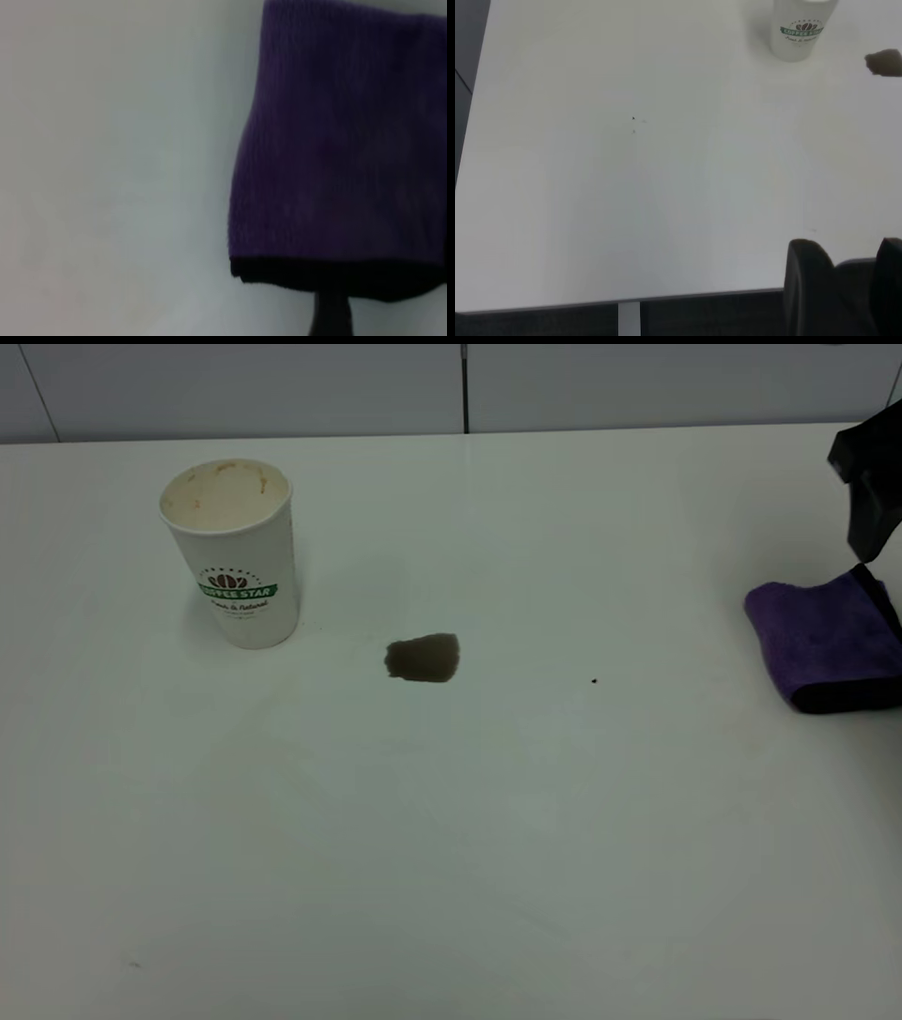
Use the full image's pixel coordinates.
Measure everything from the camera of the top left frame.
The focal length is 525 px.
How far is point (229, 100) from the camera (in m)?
0.229
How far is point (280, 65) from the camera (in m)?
0.216
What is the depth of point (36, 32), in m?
0.218
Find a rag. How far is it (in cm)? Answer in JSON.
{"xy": [354, 135], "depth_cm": 22.5}
